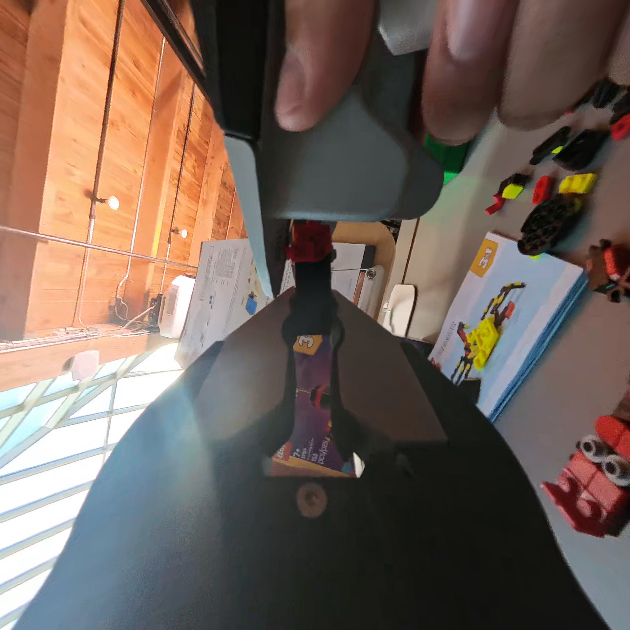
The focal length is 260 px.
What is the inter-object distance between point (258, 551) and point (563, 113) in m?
0.12

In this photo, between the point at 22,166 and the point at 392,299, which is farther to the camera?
the point at 22,166

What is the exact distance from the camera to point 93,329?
9.064ft

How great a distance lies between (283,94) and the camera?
6.9cm

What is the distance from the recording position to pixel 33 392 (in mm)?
3704

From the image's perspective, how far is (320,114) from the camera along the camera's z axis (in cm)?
7.1

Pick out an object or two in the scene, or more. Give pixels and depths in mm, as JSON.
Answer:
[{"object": "red block", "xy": [308, 243], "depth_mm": 113}, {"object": "red build", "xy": [596, 477], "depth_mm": 82}]

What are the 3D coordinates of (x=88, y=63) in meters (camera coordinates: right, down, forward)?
(-2.015, -2.231, 2.347)

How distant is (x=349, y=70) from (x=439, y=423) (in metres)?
0.09

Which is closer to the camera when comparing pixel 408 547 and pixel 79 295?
pixel 408 547

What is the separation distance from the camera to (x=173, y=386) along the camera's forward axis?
0.08 m

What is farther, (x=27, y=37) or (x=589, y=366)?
(x=27, y=37)

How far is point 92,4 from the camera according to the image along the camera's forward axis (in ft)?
7.47

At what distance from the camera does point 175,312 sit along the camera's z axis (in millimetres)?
3045

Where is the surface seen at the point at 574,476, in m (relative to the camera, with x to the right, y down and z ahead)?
(0.087, 0.054, 0.088)

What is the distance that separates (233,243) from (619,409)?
514 millimetres

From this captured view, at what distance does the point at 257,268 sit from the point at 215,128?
18.012 feet

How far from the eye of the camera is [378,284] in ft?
1.05
